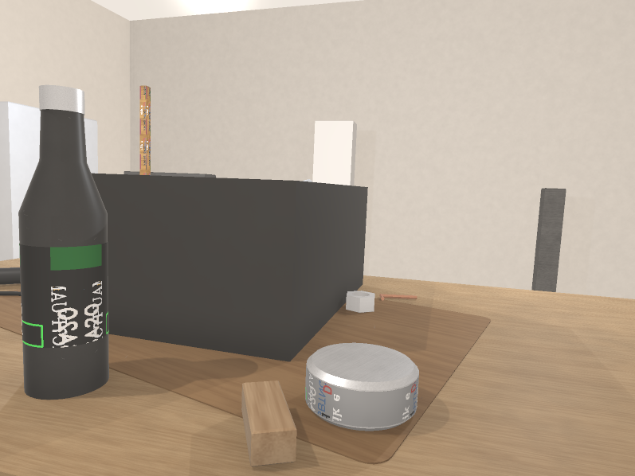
- the can at (362, 386) depth value: 30.0 centimeters.
- the bottle at (63, 259) depth estimate: 32.4 centimeters.
- the nut at (360, 302) distance from lens: 59.9 centimeters.
- straight-line distance the bottle at (63, 259) to the nut at (360, 302): 37.3 centimeters.
- sensor-to-block at (268, 424) distance: 26.6 centimeters.
